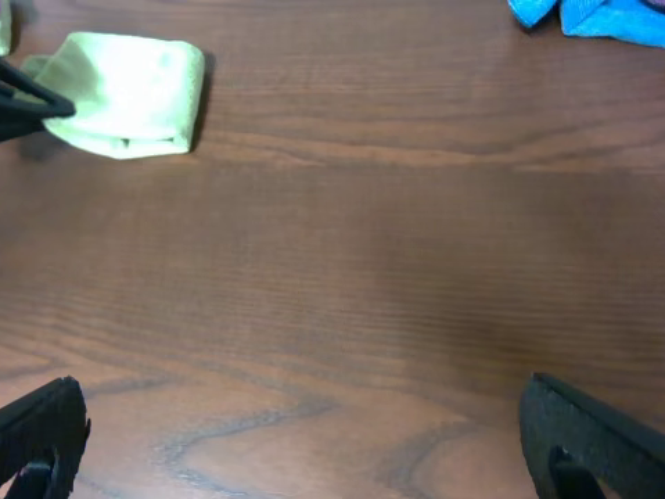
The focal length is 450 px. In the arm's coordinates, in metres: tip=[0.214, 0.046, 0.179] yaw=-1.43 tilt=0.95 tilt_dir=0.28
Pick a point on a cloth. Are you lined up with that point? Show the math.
Cloth: pixel (129, 76)
Where the gripper would land, going straight down: (354, 465)
Offset right in the picture ≈ -0.176 m
Offset up in the picture ≈ 0.303 m
Picture right, in the arm's axes = (cos(yaw), sin(yaw)) = (cos(-1.43), sin(-1.43)) = (0.140, -0.990)
Picture up, in the arm's axes = (-sin(yaw), cos(yaw)) = (0.990, 0.140)
Move = offset right × picture right + offset up × picture up = -0.176 × (0.140, -0.990) + 0.303 × (0.990, 0.140) = (0.275, 0.217) m
Target = tip + move = (0.214, 0.046) + (0.275, 0.217) = (0.489, 0.263) m
Length of the move = √(0.275² + 0.217²) = 0.350 m
Lined up (within 0.02 m)? 0.350 ≥ 0.02, so no
